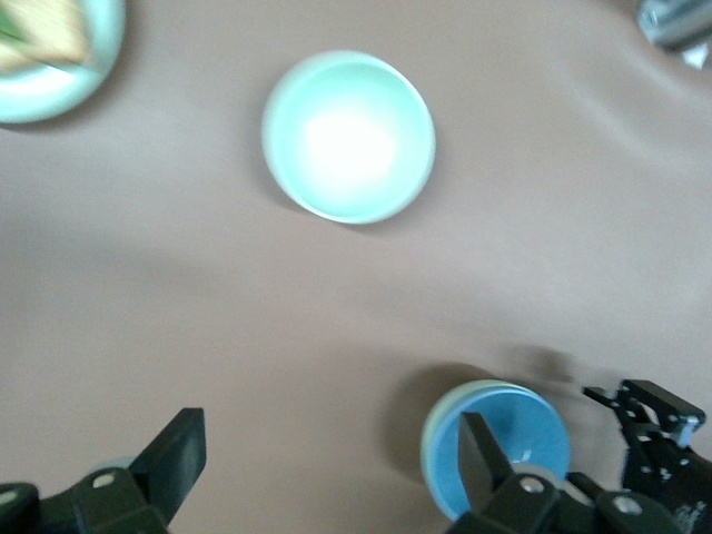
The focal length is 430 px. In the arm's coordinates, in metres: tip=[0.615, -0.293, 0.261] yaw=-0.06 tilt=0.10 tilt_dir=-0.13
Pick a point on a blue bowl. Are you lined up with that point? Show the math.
Blue bowl: at (349, 130)
Where the gripper would land: (321, 310)
Error right in the picture ≈ 0.030 m
Error up in the picture ≈ 0.170 m
Picture right, in the arm's axes = (cos(yaw), sin(yaw)) = (cos(-0.06), sin(-0.06)) = (0.998, -0.060)
Picture up, in the arm's axes = (-sin(yaw), cos(yaw)) = (0.060, 0.998)
Move = error right × picture right + error up × picture up = 0.030 × (0.998, -0.060) + 0.170 × (0.060, 0.998) = (0.040, 0.168) m
Target = tip + move = (0.615, -0.293) + (0.040, 0.168) = (0.655, -0.125) m
Length of the move = √(0.040² + 0.168²) = 0.173 m
Lined up (within 0.02 m)? 0.173 ≥ 0.02, so no
